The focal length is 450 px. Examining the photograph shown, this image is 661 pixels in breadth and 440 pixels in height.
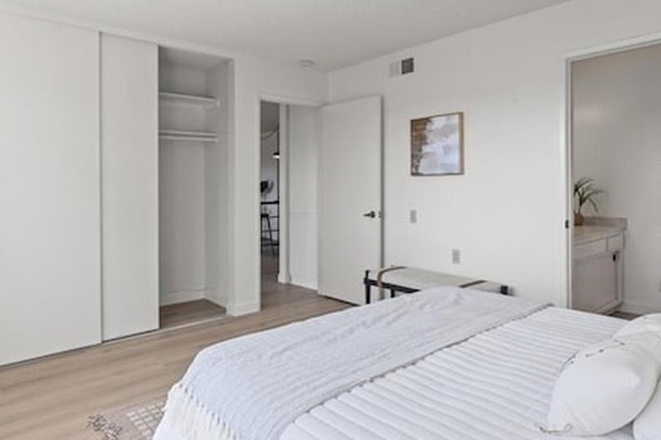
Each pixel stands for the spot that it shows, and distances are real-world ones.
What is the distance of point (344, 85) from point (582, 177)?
8.52 feet

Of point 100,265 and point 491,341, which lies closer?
point 491,341

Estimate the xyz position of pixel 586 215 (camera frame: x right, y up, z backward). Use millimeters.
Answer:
(2581, 57, -4536)

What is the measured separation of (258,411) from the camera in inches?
47.7

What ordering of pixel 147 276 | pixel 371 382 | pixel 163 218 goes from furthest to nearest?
pixel 163 218 > pixel 147 276 > pixel 371 382

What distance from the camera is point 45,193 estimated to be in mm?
3175

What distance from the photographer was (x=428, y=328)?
5.86 feet

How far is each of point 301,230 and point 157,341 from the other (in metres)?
2.39

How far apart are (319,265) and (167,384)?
93.0 inches

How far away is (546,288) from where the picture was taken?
3.25 metres

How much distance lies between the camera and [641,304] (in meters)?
4.16

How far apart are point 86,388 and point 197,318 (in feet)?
4.73

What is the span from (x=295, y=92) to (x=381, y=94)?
0.90 metres

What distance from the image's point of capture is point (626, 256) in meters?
4.24

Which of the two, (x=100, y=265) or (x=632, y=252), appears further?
(x=632, y=252)

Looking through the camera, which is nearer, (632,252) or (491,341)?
(491,341)

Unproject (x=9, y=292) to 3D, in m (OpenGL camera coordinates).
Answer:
(-2.19, -0.48, -3.09)

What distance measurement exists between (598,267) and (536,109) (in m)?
1.62

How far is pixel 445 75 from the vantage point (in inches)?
149

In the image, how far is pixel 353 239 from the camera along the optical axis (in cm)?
460

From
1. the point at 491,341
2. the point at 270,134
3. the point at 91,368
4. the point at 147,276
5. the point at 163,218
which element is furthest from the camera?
the point at 270,134

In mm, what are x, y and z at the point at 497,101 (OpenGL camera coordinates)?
(1301, 925, -3438)

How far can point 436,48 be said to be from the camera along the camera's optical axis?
151 inches
